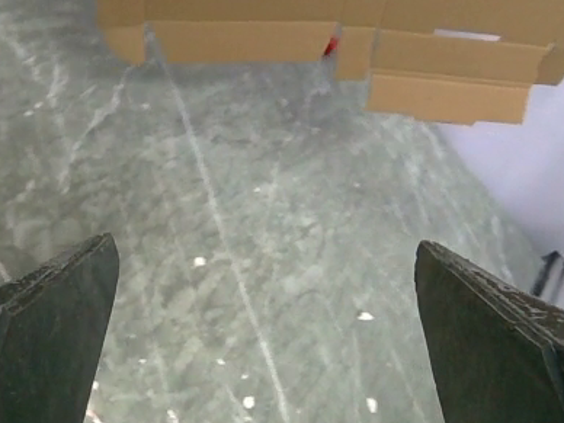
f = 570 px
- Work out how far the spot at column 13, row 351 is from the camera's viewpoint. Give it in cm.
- Maybe 9.3 cm.
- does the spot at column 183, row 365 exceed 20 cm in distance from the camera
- yes
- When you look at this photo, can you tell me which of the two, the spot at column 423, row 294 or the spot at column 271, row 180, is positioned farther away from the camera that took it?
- Probably the spot at column 271, row 180.
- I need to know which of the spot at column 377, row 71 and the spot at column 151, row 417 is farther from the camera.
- The spot at column 377, row 71 is more distant.
